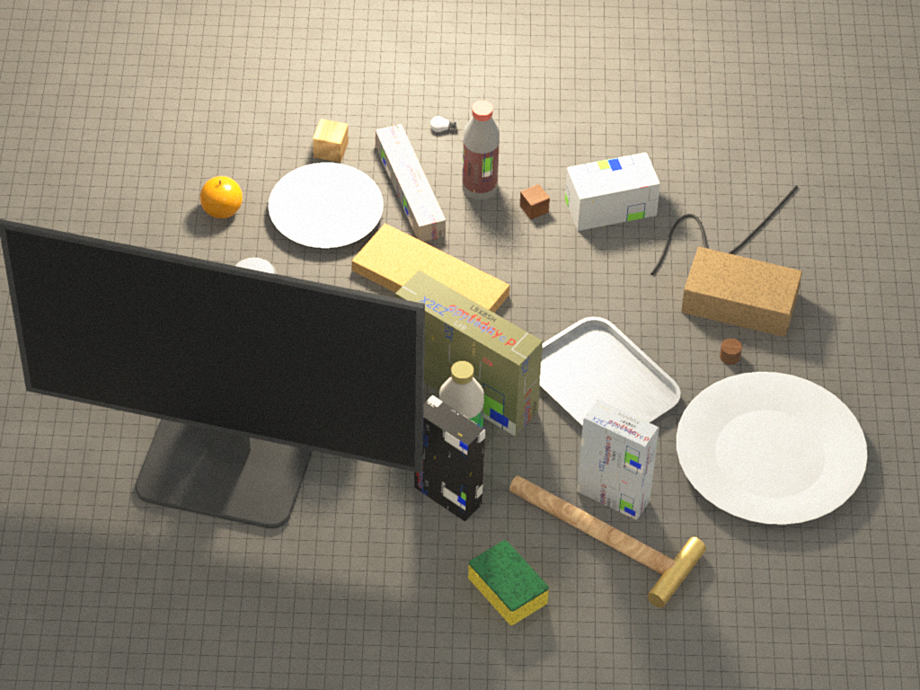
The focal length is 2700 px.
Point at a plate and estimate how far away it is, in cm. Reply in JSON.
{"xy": [325, 205], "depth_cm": 404.6}
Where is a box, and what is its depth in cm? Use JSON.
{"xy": [412, 255], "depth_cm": 396.0}
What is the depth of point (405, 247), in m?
3.97
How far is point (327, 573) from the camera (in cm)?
362.9
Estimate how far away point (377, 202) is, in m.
4.03
